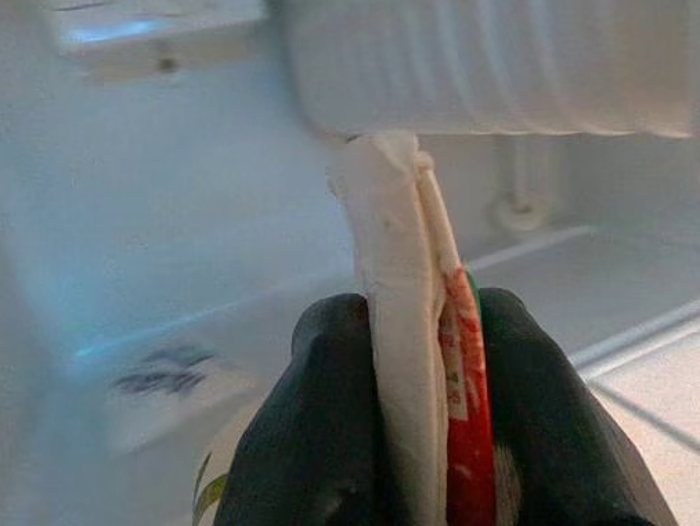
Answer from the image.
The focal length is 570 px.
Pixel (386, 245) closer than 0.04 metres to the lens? no
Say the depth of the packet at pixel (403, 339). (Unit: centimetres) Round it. Roughly 6 centimetres.
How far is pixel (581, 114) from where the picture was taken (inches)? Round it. 4 inches.
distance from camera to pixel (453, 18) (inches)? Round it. Around 5 inches.
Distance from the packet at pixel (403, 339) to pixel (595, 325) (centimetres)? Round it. Roughly 22 centimetres in a straight line.
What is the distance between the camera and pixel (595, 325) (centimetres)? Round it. 26 centimetres or so.
